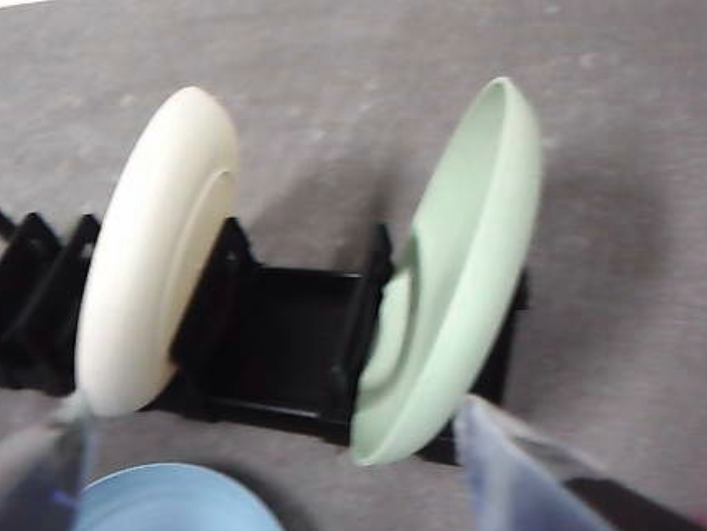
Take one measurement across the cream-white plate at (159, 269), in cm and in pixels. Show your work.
True span ≈ 18.1 cm
Edge pixels: (97, 415), (209, 94)
Span in pixels = √((209 - 97)² + (415 - 94)²) = 340 px
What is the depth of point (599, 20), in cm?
56.9
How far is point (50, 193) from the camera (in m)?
0.682
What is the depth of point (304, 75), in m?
0.658
